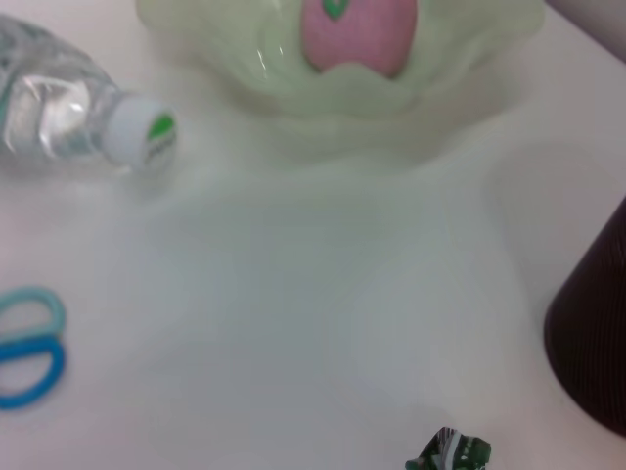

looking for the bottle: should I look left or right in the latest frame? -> left
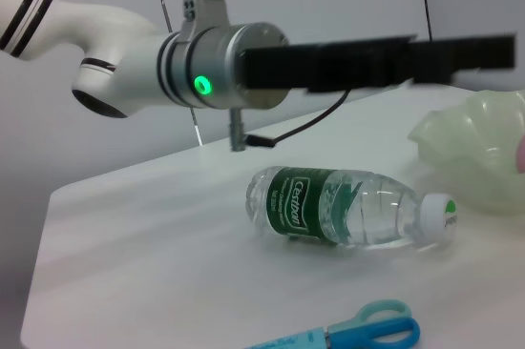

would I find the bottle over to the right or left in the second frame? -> right
